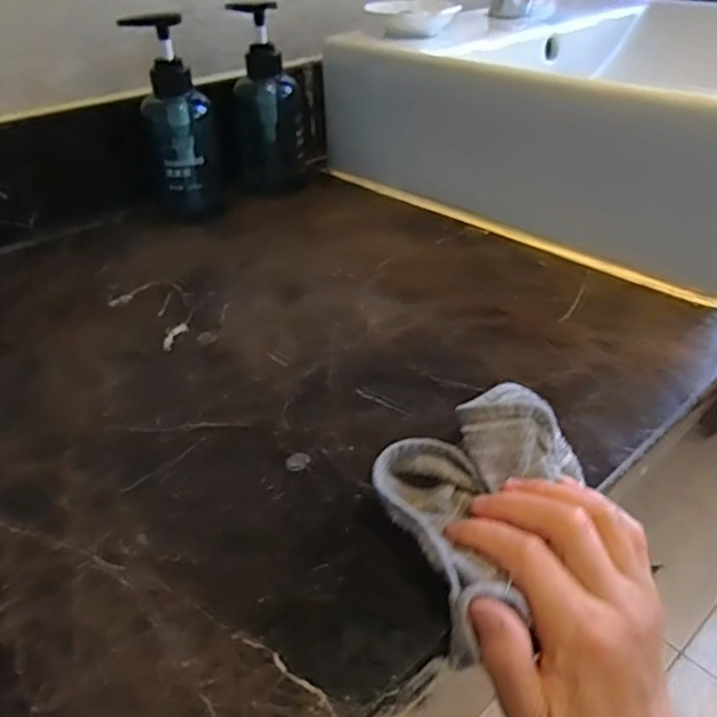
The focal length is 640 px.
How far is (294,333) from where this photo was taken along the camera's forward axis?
1.407ft

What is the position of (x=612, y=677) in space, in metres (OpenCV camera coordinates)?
(0.099, 0.125, 0.250)

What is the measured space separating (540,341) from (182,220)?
1.129 feet

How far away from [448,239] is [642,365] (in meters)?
0.202

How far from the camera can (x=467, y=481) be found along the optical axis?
0.999 ft

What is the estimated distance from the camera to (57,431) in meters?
0.347

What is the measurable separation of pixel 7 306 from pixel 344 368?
0.257 m

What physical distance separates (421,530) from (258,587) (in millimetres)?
74

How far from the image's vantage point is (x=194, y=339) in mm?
428

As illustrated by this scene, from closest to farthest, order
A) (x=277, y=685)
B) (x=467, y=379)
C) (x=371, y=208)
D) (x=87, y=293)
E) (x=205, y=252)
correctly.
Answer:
(x=277, y=685), (x=467, y=379), (x=87, y=293), (x=205, y=252), (x=371, y=208)

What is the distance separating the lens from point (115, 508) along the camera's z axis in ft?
0.993

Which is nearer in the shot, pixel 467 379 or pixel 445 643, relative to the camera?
pixel 445 643

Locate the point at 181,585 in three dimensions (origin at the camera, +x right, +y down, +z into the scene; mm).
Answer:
(-75, 97, 271)

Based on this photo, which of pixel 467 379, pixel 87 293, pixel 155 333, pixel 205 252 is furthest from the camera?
pixel 205 252

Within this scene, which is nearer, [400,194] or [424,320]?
[424,320]

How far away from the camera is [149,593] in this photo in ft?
0.877

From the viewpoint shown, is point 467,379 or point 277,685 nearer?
point 277,685

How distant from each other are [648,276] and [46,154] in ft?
1.590

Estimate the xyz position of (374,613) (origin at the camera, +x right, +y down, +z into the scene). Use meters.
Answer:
(0.006, 0.104, 0.260)

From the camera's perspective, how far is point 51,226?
21.60 inches

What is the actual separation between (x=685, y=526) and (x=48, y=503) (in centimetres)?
103.7

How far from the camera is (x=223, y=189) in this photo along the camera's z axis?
61.1 cm

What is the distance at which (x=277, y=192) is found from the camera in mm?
632
